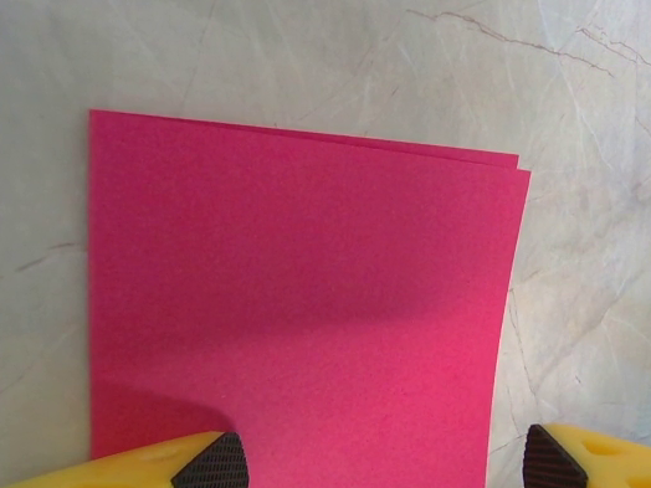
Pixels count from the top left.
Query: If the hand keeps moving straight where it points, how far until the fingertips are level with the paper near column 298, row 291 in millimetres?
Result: Approximately 11 millimeters.
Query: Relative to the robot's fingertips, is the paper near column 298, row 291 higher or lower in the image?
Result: Higher.
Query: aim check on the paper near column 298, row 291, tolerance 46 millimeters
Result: Yes.
